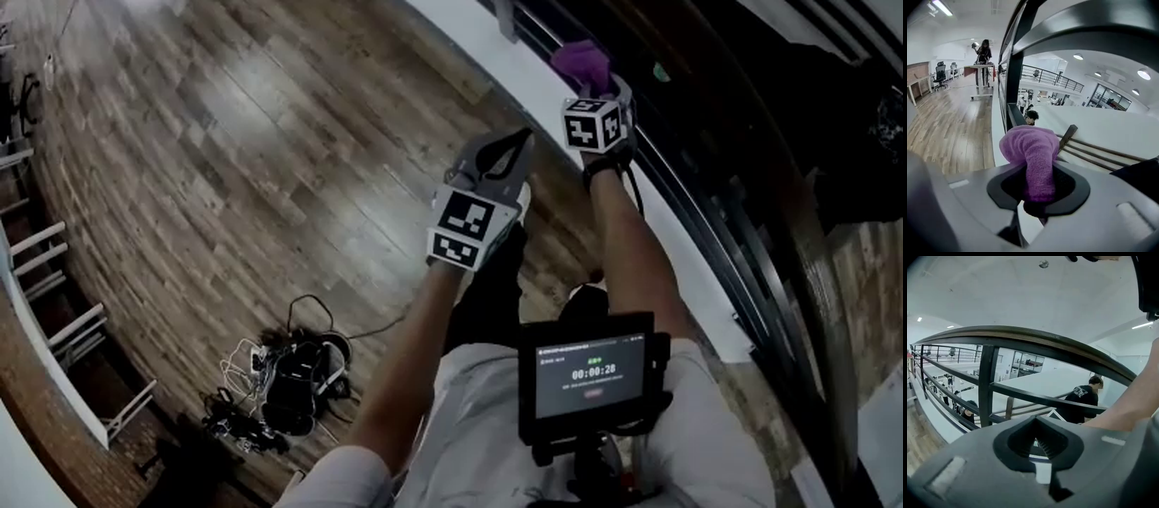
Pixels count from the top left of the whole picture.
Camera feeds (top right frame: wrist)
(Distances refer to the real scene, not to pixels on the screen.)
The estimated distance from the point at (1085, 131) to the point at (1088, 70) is 7.33 metres.
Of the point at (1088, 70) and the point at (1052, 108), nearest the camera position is the point at (1052, 108).
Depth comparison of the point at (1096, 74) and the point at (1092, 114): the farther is the point at (1096, 74).
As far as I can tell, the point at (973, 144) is 0.72 metres from the camera.
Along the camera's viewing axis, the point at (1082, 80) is 5.43 metres out.
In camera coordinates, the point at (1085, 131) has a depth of 1.33 metres.
